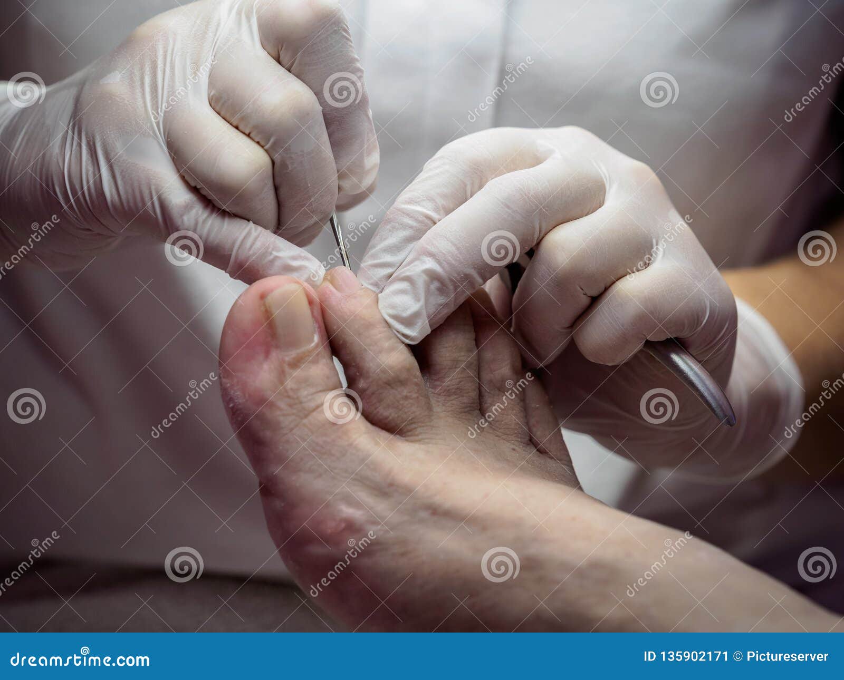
how wide would u say the white latex glove at <580, 289> is 7.7 centimetres
the depth at the white latex glove at <580, 289>? 29.4 centimetres
